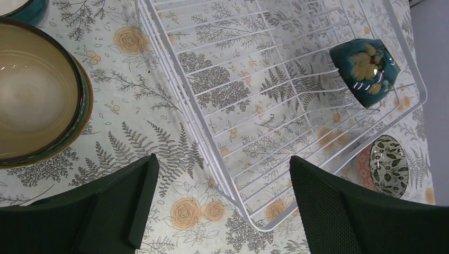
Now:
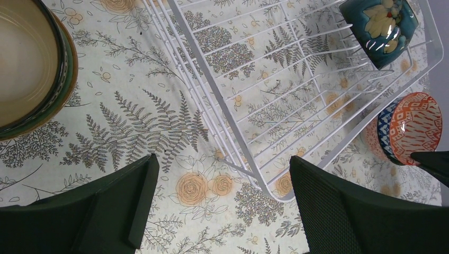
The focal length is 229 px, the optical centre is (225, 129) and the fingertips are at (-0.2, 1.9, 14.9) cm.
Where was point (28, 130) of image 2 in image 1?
[48, 156]
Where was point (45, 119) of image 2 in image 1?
[64, 146]
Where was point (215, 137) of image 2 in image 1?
[209, 166]
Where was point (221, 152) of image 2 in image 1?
[214, 180]
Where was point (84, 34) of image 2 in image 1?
[101, 72]
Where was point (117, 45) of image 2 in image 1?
[128, 82]
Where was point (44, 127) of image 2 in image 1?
[59, 151]
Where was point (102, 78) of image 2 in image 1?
[112, 110]
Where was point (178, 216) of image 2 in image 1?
[171, 238]
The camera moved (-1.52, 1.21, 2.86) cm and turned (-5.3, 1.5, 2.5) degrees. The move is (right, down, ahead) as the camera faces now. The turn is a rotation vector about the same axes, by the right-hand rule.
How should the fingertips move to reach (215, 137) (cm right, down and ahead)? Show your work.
In image 1: (209, 166)
Lens distortion: small
With the camera's turn undone = (209, 166) rotated by (5.3, -1.5, -2.5) degrees = (204, 145)
Parallax in x = 204 - 215 = -11 px
Pixels from centre = 204 - 225 = -21 px
Depth = (focal length * move right - pixels from centre * move ahead) / parallax = (229 * (-1.52) - (-21) * 2.86) / (-11) = (-348.08 - (-60.06)) / (-11) = -288.02 / (-11) = 26.2 cm
Right of the camera = (x - centre x) * depth / focal length = (215 - 225) * 26.2 / 229 = -1.1 cm
Down from the camera = (y - centre y) * depth / focal length = (137 - 129) * 26.2 / 229 = 0.9 cm
Offset = (right, down, depth) - fingertips = (-1.1, 0.9, 26.2) - (-0.2, 1.9, 14.9) = (-0.9, -1.0, 11.3) cm
Between the fingers? no
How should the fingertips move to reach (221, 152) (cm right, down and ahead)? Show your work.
In image 1: (214, 180)
Lens distortion: small
With the camera's turn undone = (214, 180) rotated by (5.3, -1.5, -2.5) degrees = (210, 159)
Parallax in x = 210 - 221 = -11 px
Pixels from centre = 210 - 225 = -15 px
Depth = (focal length * move right - pixels from centre * move ahead) / parallax = (229 * (-1.52) - (-15) * 2.86) / (-11) = (-348.08 - (-42.9)) / (-11) = -305.18 / (-11) = 27.7 cm
Right of the camera = (x - centre x) * depth / focal length = (221 - 225) * 27.7 / 229 = -0.5 cm
Down from the camera = (y - centre y) * depth / focal length = (152 - 129) * 27.7 / 229 = 2.8 cm
Offset = (right, down, depth) - fingertips = (-0.5, 2.8, 27.7) - (-0.2, 1.9, 14.9) = (-0.3, 0.9, 12.8) cm
Between the fingers? no
